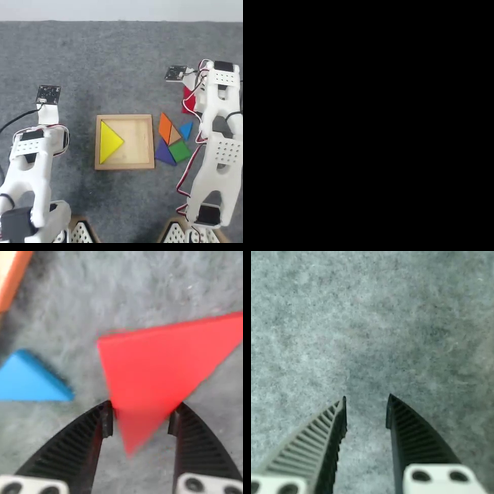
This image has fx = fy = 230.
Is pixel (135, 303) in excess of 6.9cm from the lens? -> Yes
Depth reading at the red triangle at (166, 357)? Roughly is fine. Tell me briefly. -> The estimated depth of the red triangle at (166, 357) from the camera is 10cm.
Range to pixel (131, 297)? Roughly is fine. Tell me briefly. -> The camera is separated from pixel (131, 297) by 10cm.
